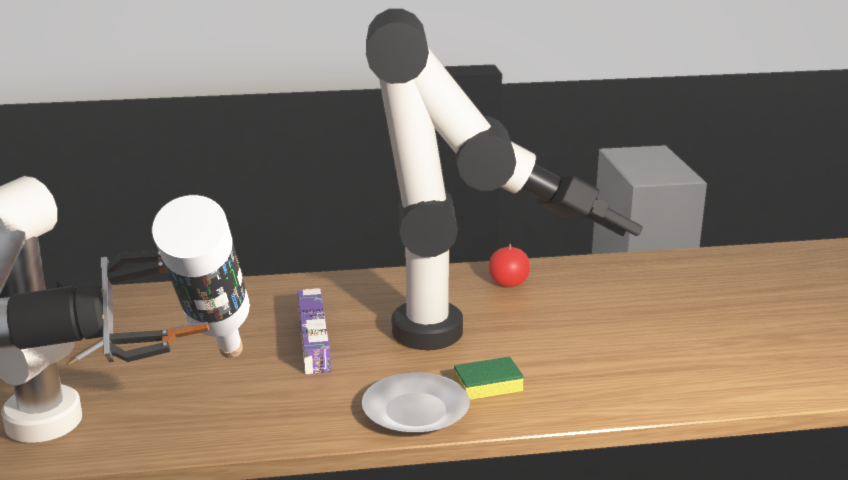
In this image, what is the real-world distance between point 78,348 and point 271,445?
42.3cm

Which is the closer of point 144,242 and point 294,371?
point 294,371

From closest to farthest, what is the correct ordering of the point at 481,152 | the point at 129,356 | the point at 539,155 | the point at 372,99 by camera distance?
the point at 129,356 < the point at 481,152 < the point at 539,155 < the point at 372,99

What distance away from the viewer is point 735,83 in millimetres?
6266

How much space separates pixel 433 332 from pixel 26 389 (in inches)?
23.12

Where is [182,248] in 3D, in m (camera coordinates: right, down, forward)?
(-0.247, 0.009, 1.052)

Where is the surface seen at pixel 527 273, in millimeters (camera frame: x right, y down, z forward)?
(179, 58, 1777)

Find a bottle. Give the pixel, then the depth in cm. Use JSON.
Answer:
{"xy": [203, 267], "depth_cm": 106.9}

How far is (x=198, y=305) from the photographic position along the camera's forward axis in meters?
1.138

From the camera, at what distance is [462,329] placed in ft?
5.354

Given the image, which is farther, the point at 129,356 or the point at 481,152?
the point at 481,152

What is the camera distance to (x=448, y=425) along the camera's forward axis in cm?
138.3

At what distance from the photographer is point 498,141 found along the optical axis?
1.483 m

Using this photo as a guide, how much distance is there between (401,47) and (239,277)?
436mm

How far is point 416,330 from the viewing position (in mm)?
1587

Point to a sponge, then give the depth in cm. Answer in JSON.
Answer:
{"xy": [489, 377], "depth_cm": 147.5}

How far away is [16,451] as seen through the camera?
1.362 m

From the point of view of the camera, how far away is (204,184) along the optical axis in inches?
186.36

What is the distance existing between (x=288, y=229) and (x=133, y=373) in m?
2.733
